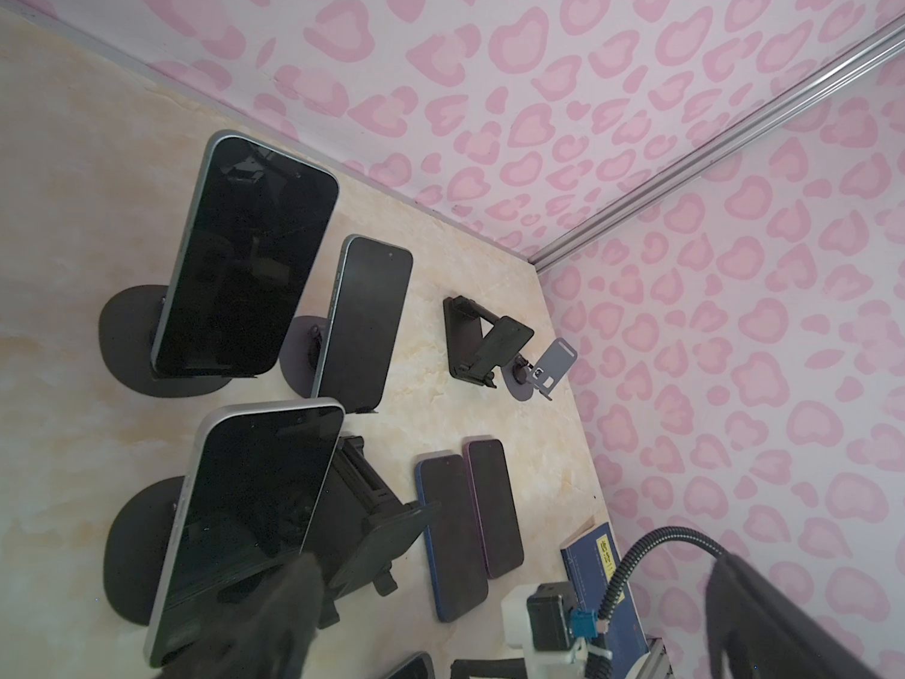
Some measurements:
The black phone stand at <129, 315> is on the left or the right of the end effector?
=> Left
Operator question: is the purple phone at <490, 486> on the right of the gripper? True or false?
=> False
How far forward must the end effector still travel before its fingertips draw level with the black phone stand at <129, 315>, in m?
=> 0.203 m
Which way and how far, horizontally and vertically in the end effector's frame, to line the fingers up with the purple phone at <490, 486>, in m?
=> 0.024 m to the left and 0.281 m down
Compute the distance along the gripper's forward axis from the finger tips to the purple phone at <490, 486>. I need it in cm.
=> 31.5 cm
